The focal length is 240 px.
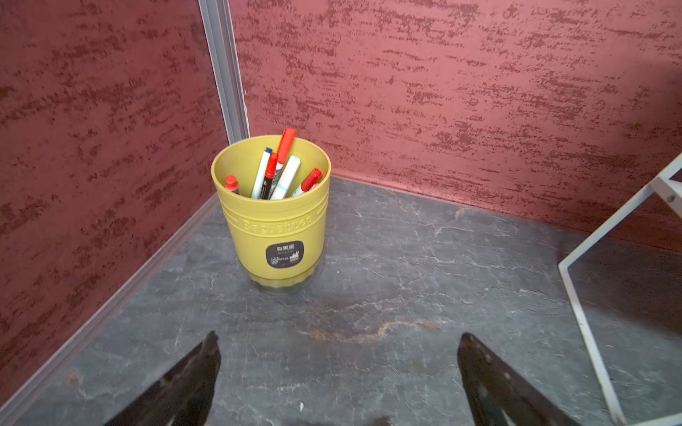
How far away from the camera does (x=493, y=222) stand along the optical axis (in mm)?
444

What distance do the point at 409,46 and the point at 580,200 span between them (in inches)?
16.12

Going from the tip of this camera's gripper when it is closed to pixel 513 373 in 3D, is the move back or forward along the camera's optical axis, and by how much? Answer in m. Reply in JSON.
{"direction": "back", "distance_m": 0.022}

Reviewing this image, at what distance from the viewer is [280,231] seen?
223mm

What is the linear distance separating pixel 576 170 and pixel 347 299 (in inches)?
17.55

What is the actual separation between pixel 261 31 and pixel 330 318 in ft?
1.449

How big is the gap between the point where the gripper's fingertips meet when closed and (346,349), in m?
0.200

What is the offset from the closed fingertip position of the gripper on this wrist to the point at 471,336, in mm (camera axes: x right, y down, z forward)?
(50, -7, -5)

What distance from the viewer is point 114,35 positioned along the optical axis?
0.905 feet

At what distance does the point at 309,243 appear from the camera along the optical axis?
256 millimetres

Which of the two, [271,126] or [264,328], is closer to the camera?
[264,328]

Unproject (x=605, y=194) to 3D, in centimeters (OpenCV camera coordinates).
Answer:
(47.4, -2.8, 42.4)

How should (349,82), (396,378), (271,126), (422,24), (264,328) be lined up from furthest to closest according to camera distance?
(271,126)
(349,82)
(422,24)
(264,328)
(396,378)

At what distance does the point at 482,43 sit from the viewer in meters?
0.341

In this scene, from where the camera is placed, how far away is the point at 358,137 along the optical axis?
47.7 centimetres

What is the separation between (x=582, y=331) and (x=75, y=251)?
0.631 metres

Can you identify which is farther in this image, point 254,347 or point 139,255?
point 139,255

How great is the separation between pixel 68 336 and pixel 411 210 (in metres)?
0.508

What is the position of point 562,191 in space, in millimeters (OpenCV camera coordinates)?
(413, -34, 441)

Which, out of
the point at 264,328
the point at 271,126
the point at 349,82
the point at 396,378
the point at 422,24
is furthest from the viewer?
the point at 271,126

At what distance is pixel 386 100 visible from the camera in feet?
1.381

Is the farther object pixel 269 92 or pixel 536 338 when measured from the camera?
pixel 269 92

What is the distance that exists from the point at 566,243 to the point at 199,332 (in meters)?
0.585

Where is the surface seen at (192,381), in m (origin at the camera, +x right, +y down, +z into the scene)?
(-0.047, 0.051, 0.077)

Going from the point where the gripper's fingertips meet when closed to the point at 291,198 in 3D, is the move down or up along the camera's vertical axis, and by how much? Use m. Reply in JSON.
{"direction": "up", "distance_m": 0.061}

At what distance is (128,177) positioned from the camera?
1.063 feet

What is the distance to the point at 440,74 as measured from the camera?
0.378 meters
